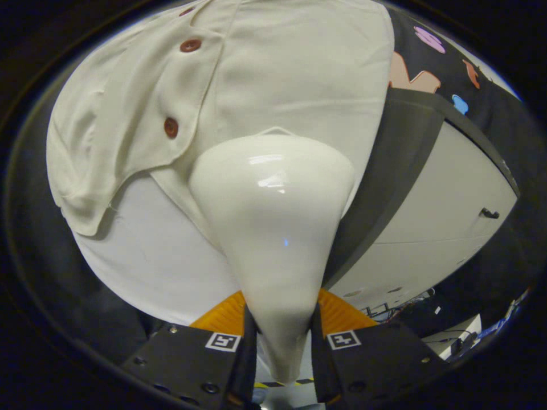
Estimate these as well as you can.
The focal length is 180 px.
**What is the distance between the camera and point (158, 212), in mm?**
Close to 105mm.

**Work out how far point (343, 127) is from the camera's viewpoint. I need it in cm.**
It's roughly 8.3cm from the lens.

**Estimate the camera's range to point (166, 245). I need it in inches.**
I'd estimate 4.9in.

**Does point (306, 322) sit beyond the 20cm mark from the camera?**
No

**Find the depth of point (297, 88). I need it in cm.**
Its depth is about 6.7cm.

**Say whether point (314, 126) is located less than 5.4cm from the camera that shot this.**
No

